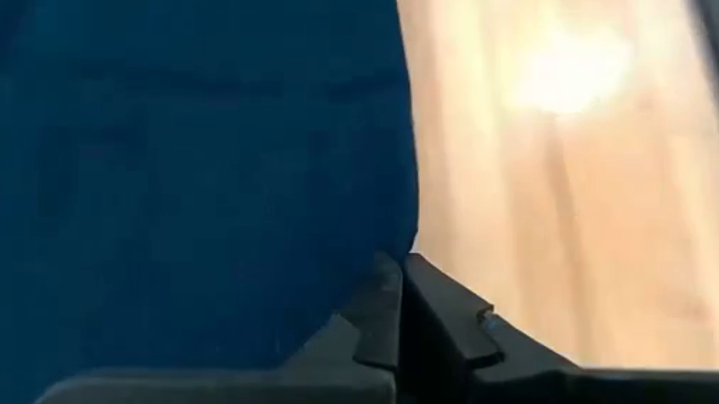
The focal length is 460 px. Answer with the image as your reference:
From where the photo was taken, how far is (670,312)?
183mm

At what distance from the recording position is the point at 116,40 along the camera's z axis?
0.13 meters

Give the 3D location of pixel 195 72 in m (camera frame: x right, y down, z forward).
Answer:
(-0.050, -0.039, 0.138)

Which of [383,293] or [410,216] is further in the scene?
[410,216]

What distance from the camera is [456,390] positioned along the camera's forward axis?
0.212 feet

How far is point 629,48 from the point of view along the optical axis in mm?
220

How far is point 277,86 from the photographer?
14.4 centimetres

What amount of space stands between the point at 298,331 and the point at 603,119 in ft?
0.53

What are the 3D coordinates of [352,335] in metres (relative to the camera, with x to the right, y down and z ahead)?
(-0.001, 0.019, 0.066)

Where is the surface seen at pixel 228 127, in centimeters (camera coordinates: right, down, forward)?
(-3.9, -2.2, 13.7)

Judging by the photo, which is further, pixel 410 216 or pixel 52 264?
pixel 410 216

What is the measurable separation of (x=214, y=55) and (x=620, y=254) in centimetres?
16.9

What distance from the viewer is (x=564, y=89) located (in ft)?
0.65

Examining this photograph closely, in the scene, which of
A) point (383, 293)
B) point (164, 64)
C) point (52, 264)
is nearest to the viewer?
point (383, 293)

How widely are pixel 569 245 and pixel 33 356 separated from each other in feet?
0.57

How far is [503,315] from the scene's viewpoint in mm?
158

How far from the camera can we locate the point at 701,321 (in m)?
0.19

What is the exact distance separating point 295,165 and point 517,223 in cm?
8.6

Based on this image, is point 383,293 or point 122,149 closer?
point 383,293

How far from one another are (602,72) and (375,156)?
0.428 feet

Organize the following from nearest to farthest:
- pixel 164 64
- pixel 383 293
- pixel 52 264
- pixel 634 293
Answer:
pixel 383 293 → pixel 52 264 → pixel 164 64 → pixel 634 293

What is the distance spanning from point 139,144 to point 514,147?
133 mm

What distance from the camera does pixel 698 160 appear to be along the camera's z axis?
0.702 ft
